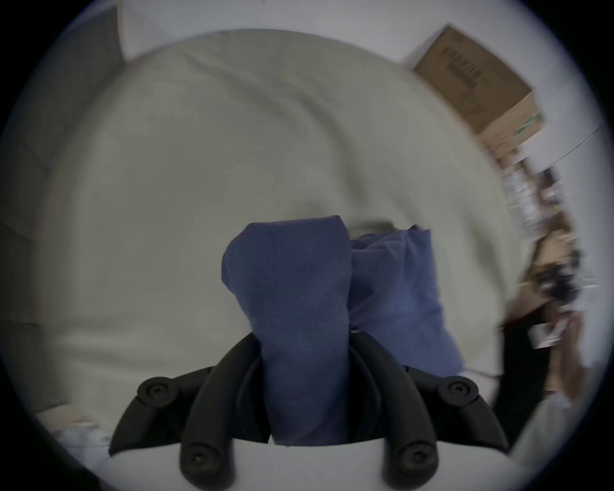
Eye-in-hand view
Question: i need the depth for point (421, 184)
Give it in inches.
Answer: 9.2

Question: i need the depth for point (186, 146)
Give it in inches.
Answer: 6.5

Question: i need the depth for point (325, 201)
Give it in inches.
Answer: 7.2

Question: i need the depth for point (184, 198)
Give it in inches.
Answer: 6.0

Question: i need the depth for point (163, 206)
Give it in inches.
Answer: 5.7

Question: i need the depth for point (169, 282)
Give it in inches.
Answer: 5.2

